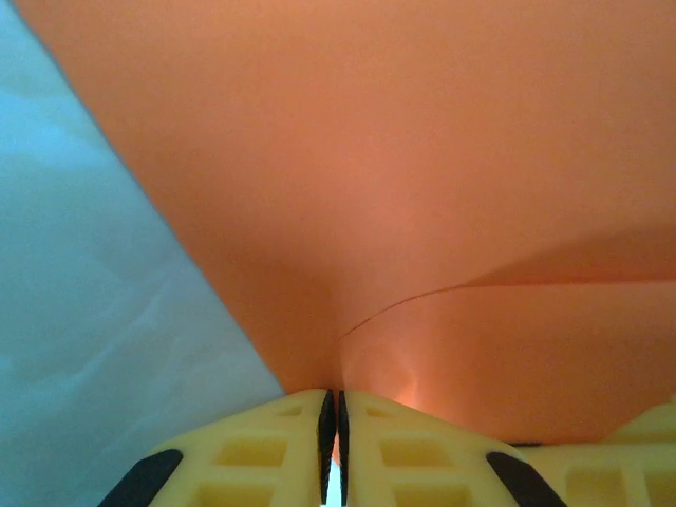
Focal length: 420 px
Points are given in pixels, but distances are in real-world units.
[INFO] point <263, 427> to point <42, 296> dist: 0.040 m
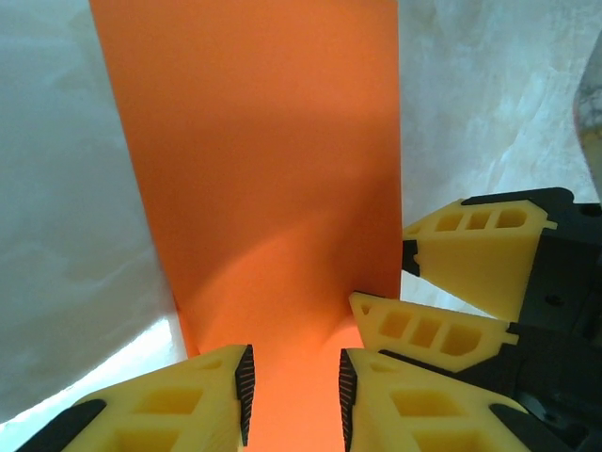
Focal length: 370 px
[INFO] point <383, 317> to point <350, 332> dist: 0.031 m
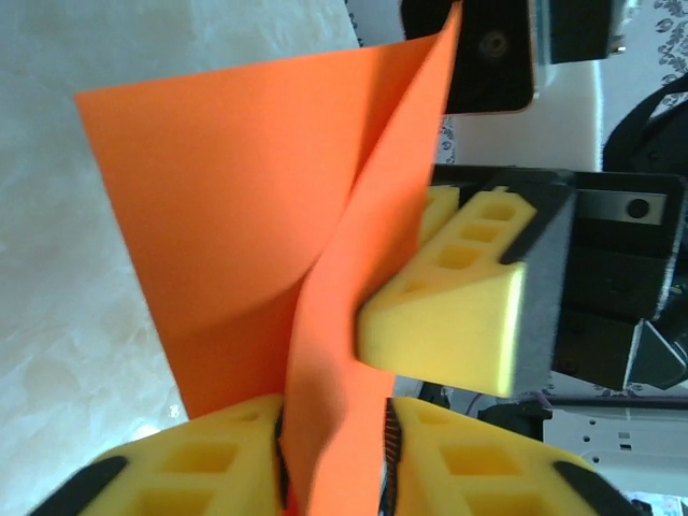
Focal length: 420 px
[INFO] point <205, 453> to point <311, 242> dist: 0.043 m
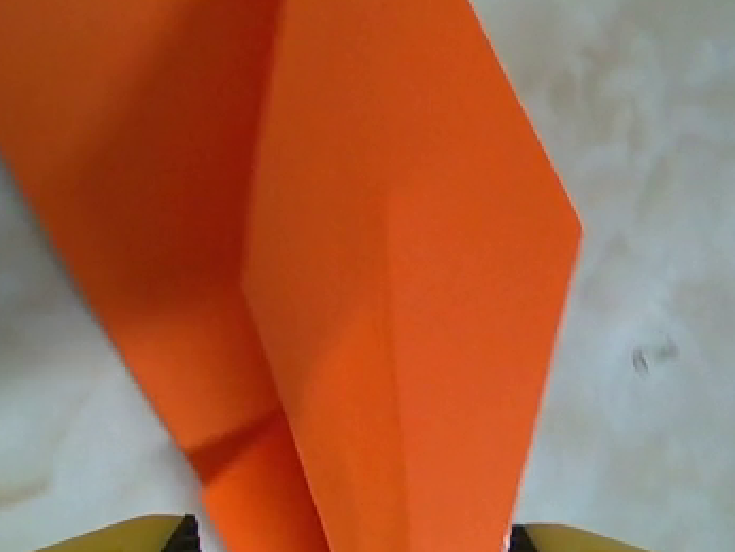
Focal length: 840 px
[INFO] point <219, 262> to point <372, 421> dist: 0.043 m
